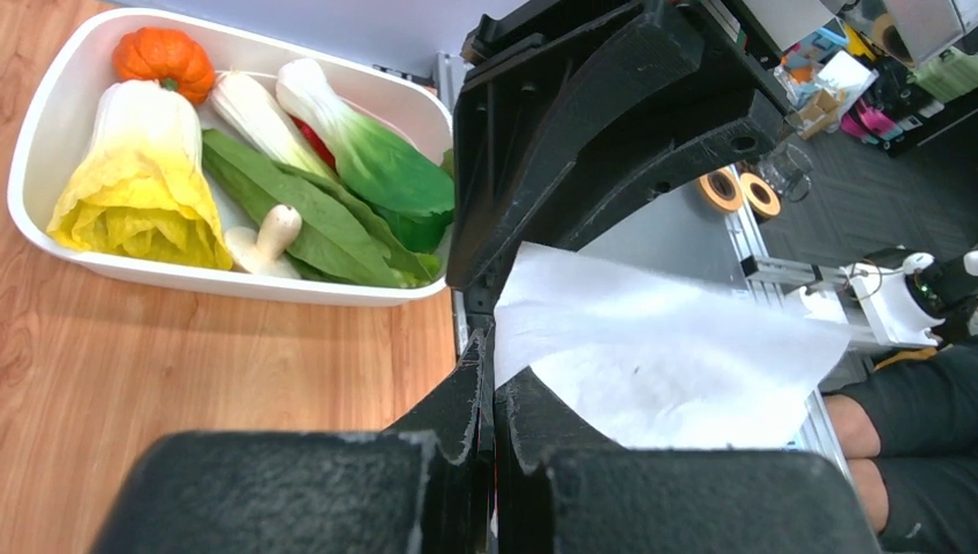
Query: Approach-axis distance from fingertips to the mushroom at [256, 248], please.
[A] 371 mm
[B] 221 mm
Result: B
Query: Which direction, left or right, aligns the end effector with the mushroom at [256, 248]?
[A] right
[B] left
Result: B
